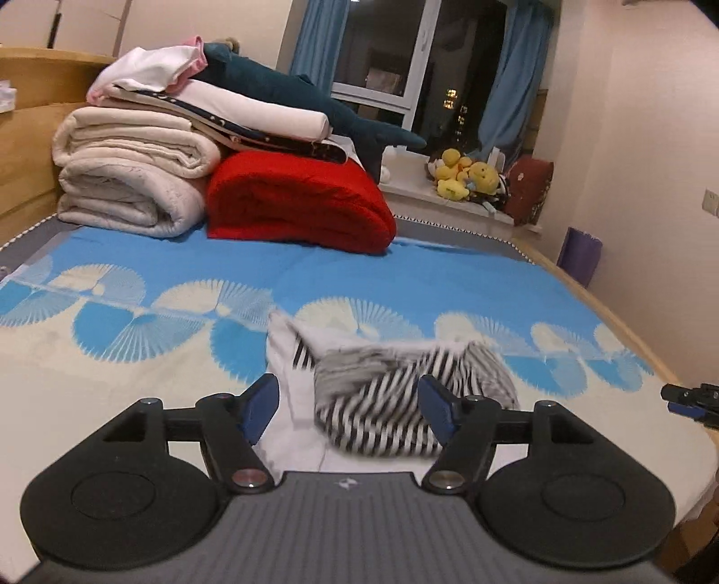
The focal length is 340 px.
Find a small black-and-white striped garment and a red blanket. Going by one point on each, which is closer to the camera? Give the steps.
Small black-and-white striped garment: pixel (378, 418), depth: about 41.8 cm
Red blanket: pixel (260, 195), depth: about 87.2 cm
Compare the depths: 41.8 < 87.2
Answer: small black-and-white striped garment
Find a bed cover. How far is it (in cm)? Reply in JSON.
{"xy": [111, 319], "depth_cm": 51.1}
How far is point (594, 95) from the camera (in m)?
1.218
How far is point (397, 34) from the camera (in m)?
1.749
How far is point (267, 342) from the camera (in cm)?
55.5
